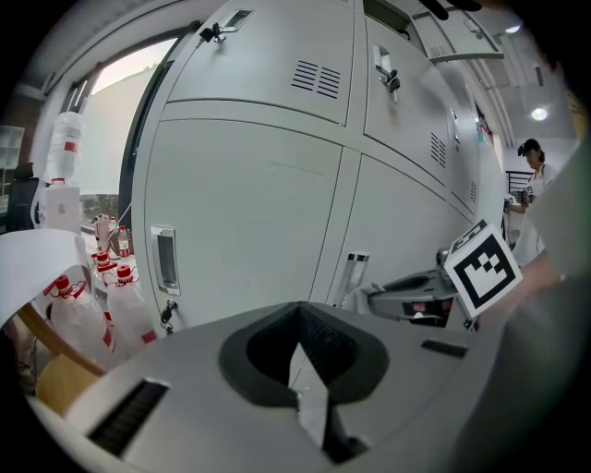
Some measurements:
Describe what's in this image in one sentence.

A fisheye view over a grey gripper facing a bank of light grey metal lockers, with large plastic bottles on the left and a person in the background on the right.

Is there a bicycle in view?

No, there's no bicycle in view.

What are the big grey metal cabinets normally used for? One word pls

Storage

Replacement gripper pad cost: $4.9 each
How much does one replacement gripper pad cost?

$4.9 each

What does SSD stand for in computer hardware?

Solid-state drive

Work out how far the locker doors at x=249, y=212 is from point x=204, y=133.

Looks like 4.7 in.

